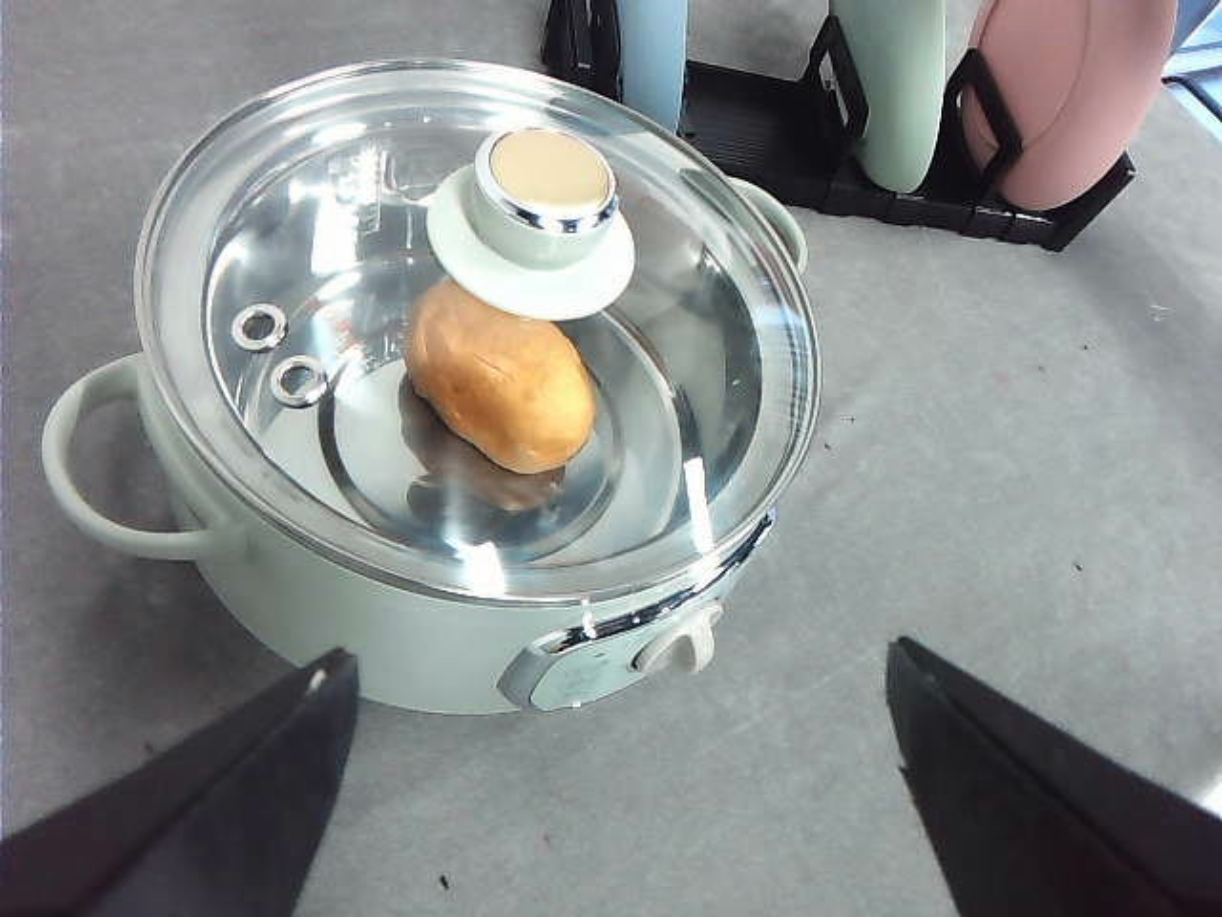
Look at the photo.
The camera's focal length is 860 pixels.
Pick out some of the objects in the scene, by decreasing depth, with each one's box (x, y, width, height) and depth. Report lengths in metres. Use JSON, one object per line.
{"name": "black dish rack", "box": [542, 0, 594, 252], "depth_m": 0.634}
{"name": "green plate", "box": [831, 0, 114, 193], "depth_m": 0.518}
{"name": "glass pot lid", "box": [136, 61, 683, 543], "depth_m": 0.347}
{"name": "brown bread roll", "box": [405, 279, 191, 195], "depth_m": 0.347}

